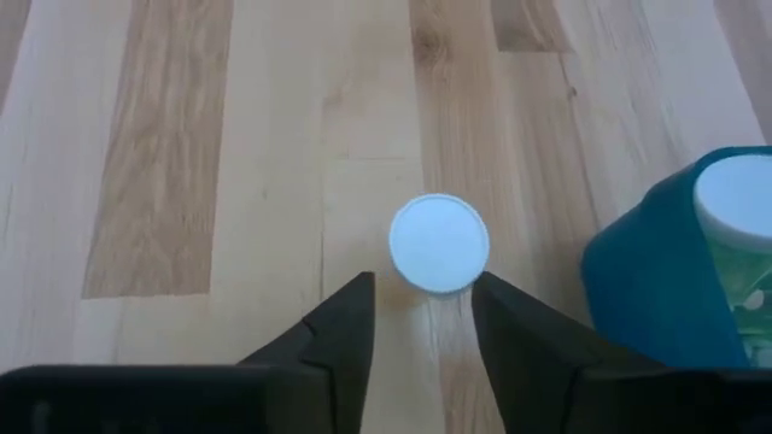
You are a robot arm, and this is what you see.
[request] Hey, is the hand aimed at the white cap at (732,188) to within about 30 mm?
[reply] Nope.
